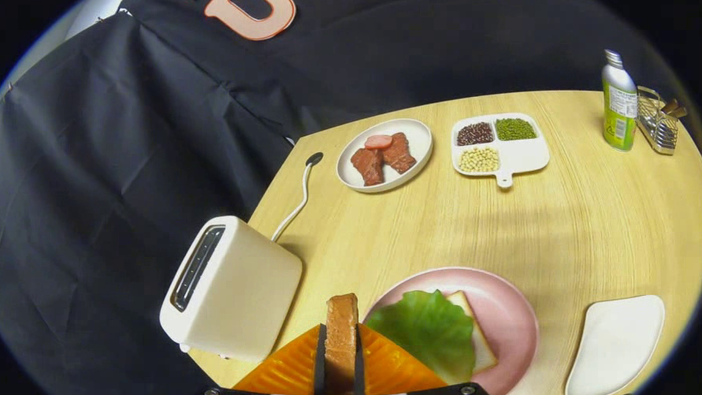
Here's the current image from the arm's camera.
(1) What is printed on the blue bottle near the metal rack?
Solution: The bottle is green and silver, not blue.
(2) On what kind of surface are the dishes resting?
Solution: A light wood-grain tabletop.
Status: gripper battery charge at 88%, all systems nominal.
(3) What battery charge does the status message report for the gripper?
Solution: 88%
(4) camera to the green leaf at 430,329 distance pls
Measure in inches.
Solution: 8.8
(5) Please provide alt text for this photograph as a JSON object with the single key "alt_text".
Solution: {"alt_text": "A gripper holds a brown piece above a table with a toaster, a plate of bread and a green leaf, and other dishes of food."}
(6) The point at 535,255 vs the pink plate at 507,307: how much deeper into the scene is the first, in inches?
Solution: 1.4
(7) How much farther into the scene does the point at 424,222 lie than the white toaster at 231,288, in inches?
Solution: 2.8
